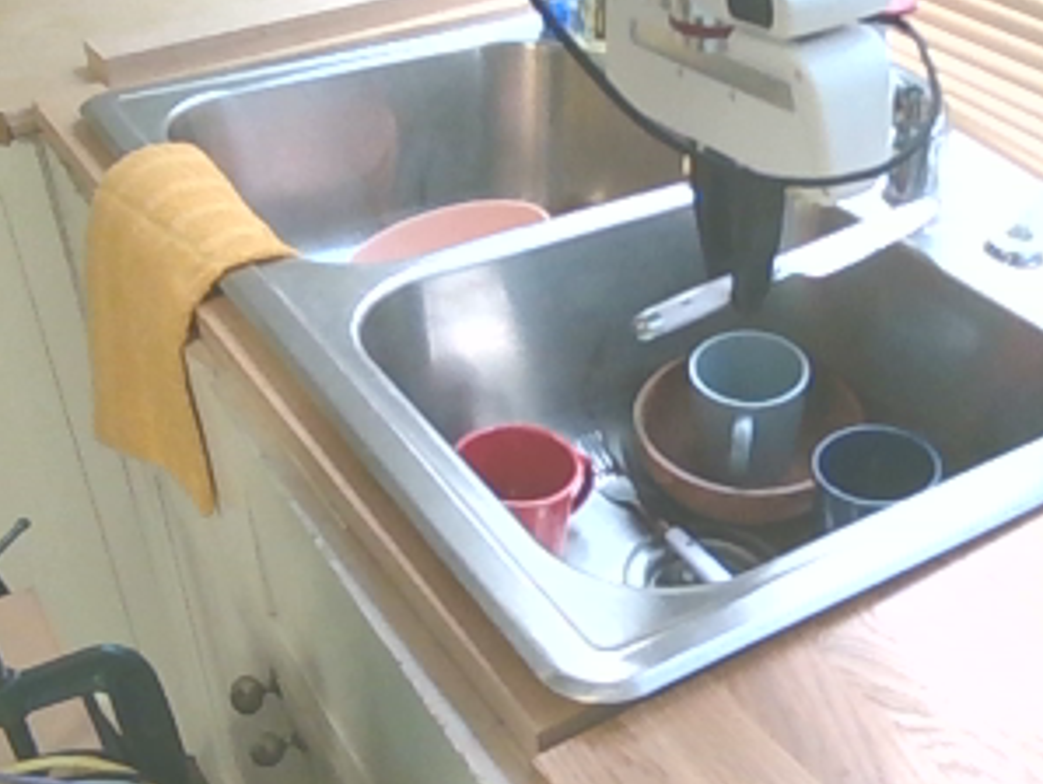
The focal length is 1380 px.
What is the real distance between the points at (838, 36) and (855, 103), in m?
0.030
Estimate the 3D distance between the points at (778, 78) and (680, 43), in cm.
8.2
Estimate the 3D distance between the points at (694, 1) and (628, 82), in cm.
12.5
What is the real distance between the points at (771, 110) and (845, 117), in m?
0.047
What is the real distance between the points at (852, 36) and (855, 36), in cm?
0.2
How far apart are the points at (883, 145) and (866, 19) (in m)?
0.056
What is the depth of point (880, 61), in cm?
61.8
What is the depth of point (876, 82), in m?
0.619
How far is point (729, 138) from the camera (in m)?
0.690
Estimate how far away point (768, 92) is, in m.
0.649
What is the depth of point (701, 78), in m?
0.692
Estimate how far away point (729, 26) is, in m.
0.651
